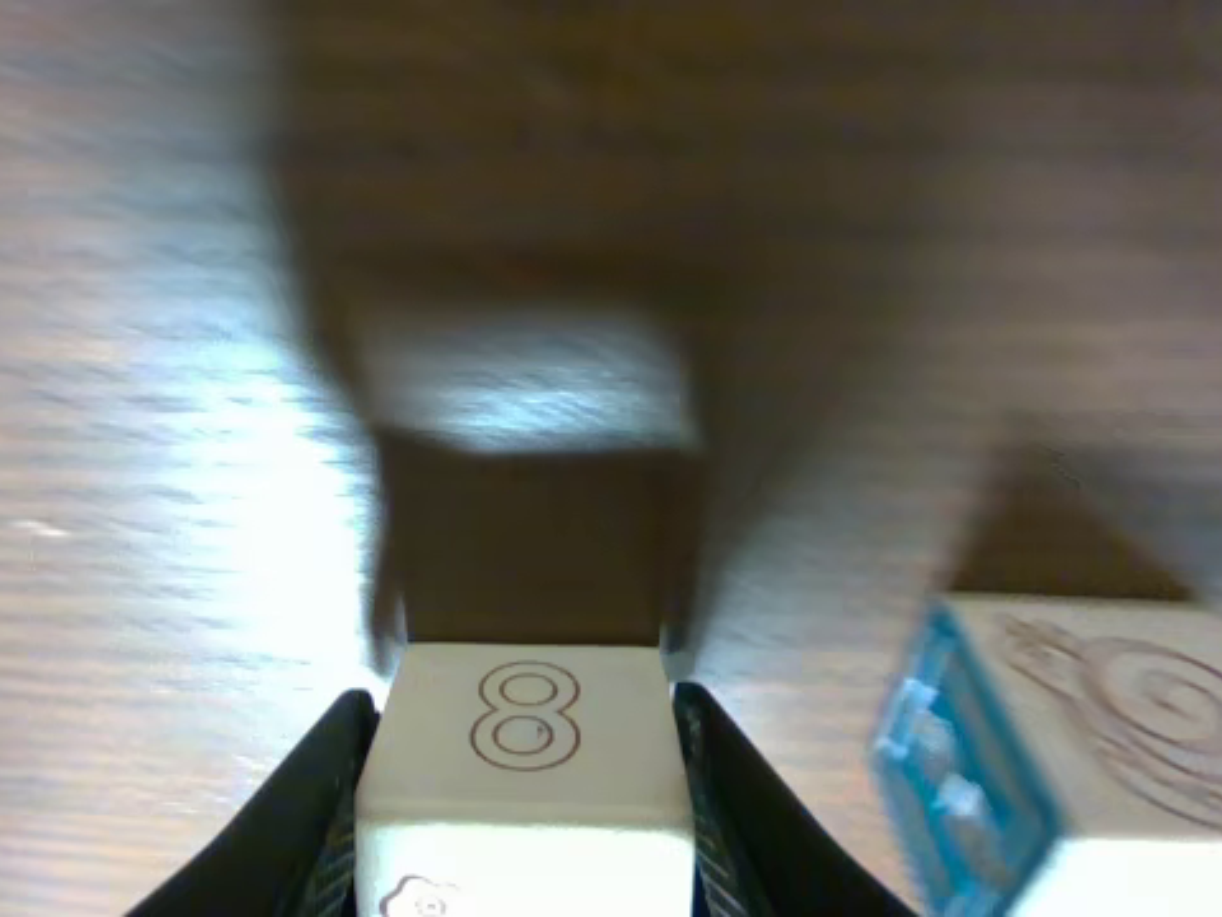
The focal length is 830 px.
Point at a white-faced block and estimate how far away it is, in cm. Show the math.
Location: (525, 803)
Edges: (360, 780), (686, 780)
Size in the image = 686 - 360 = 326 px
Real size ≈ 2.9 cm
Depth = focal length * real size / size in the image = 830 * 2.9 / 326 = 7.4 cm
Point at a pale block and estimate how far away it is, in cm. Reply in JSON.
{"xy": [1103, 762], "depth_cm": 7.3}
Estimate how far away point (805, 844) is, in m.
0.06
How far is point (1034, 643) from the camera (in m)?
0.09
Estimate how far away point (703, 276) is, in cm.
7.3
